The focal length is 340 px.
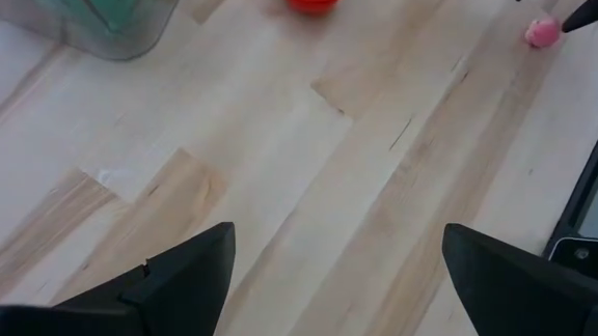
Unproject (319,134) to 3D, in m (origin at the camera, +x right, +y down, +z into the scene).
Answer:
(0.015, -0.025, 0.249)

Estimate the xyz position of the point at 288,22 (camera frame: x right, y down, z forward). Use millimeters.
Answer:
(-8, -111, 259)

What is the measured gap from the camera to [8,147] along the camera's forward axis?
214mm

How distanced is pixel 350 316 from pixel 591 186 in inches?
9.59

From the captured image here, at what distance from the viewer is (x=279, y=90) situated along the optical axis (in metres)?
0.249

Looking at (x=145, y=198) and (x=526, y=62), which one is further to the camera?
(x=526, y=62)

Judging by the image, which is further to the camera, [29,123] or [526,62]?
[526,62]

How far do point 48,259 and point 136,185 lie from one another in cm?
6.7

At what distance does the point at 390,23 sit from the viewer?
0.900 feet

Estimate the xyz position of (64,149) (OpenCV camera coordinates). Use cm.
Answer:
(-15.0, -1.2, 21.9)

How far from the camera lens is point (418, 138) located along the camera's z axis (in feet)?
0.859

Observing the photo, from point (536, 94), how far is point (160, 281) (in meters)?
0.335

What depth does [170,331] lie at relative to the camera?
6.7 centimetres

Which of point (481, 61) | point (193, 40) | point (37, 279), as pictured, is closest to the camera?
point (37, 279)

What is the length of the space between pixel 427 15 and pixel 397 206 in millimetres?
165

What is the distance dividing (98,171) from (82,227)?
1.44 inches

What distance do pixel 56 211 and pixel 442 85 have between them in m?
0.292

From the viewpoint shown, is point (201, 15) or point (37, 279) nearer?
point (37, 279)

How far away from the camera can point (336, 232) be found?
0.239 meters

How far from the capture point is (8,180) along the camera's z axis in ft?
0.693

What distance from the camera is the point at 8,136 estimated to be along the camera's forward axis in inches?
8.47

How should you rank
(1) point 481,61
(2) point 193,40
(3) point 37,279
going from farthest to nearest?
(1) point 481,61 → (2) point 193,40 → (3) point 37,279

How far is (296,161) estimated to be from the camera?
24.3 centimetres
